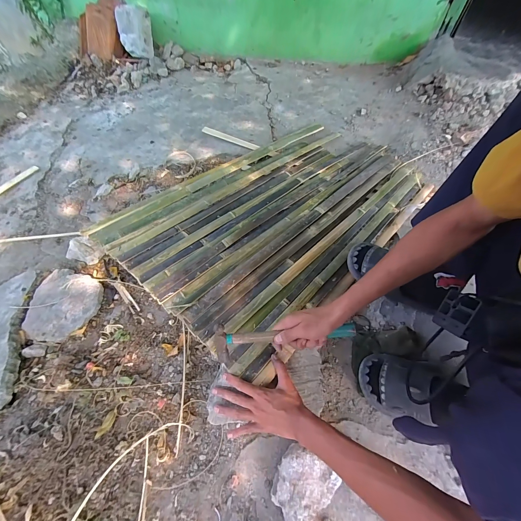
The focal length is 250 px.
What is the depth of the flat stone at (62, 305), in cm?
69.2
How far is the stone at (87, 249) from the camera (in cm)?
78.2
